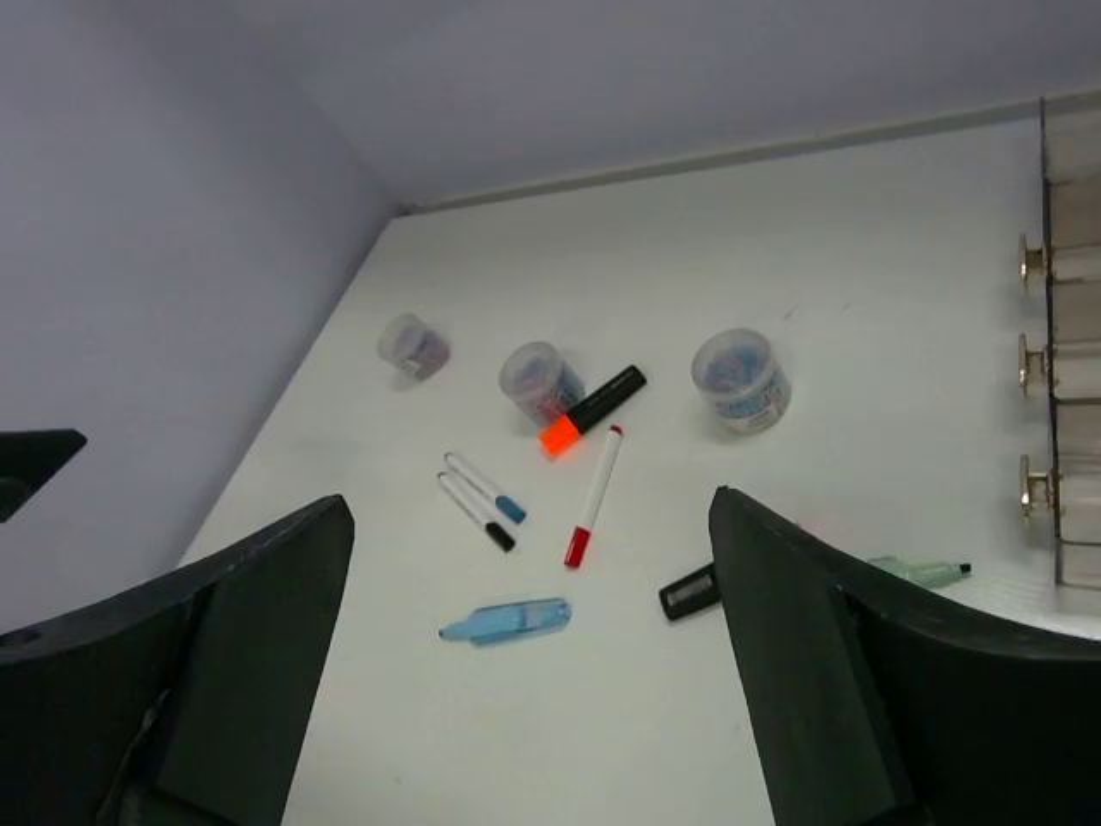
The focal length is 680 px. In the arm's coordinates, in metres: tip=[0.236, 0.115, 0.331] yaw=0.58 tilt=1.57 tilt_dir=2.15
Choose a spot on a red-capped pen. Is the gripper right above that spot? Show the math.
Red-capped pen: pixel (606, 463)
Where the gripper would land: (842, 781)
Offset right in the image ≈ -0.119 m
Offset up in the image ≈ 0.244 m
Image right, in the arm's axes = (cos(yaw), sin(yaw)) = (cos(0.58), sin(0.58)) = (0.836, 0.548)
Image up, in the arm's axes = (-sin(yaw), cos(yaw)) = (-0.548, 0.836)
Move = offset right · image right + offset up · image up = -0.119 · (0.836, 0.548) + 0.244 · (-0.548, 0.836) = (-0.233, 0.139) m
Target = tip + move = (0.236, 0.115) + (-0.233, 0.139) = (0.003, 0.254) m
Length of the move = √((-0.233)² + 0.139²) = 0.271 m
Lined up (within 0.02 m)? 0.271 ≥ 0.02, so no
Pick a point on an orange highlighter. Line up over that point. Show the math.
Orange highlighter: pixel (594, 408)
Where the gripper would land: (842, 781)
Offset right in the image ≈ -0.121 m
Offset up in the image ≈ 0.295 m
Image right, in the arm's axes = (cos(yaw), sin(yaw)) = (cos(0.58), sin(0.58)) = (0.836, 0.548)
Image up, in the arm's axes = (-sin(yaw), cos(yaw)) = (-0.548, 0.836)
Move = offset right · image right + offset up · image up = -0.121 · (0.836, 0.548) + 0.295 · (-0.548, 0.836) = (-0.263, 0.180) m
Target = tip + move = (0.236, 0.115) + (-0.263, 0.180) = (-0.027, 0.295) m
Length of the move = √((-0.263)² + 0.180²) = 0.319 m
Lined up before the move (within 0.02 m)? 0.319 ≥ 0.02, so no
